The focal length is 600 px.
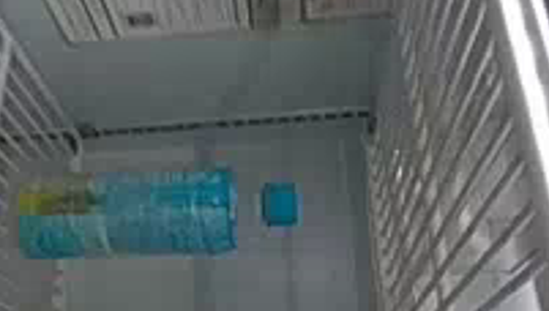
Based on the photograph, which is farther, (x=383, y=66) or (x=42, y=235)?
(x=383, y=66)

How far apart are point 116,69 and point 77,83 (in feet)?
0.132

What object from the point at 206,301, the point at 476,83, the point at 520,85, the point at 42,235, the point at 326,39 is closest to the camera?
the point at 520,85

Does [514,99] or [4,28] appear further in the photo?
[4,28]

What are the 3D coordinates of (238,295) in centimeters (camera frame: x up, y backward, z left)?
(-12.6, -52.9, 3.3)

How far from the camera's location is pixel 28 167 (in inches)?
17.94

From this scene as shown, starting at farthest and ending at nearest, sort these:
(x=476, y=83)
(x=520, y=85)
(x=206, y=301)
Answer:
(x=206, y=301), (x=476, y=83), (x=520, y=85)

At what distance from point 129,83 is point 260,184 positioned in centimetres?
15.7

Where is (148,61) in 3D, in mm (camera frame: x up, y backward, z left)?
(77, -477, 103)

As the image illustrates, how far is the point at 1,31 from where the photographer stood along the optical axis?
40.3 cm

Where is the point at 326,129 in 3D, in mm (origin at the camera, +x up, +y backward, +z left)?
(23, -571, -45)

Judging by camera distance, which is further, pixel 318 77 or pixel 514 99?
pixel 318 77

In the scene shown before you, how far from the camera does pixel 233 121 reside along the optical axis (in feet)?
1.844

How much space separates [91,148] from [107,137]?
0.065 feet

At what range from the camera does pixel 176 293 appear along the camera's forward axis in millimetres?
530

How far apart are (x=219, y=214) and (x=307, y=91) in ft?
0.555

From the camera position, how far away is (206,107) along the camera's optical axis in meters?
0.540

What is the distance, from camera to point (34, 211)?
401mm

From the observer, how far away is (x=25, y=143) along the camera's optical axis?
454 millimetres

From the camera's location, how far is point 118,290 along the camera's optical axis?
1.737 feet

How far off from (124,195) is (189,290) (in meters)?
0.160

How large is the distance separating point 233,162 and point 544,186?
1.350ft

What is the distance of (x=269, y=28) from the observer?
1.479ft
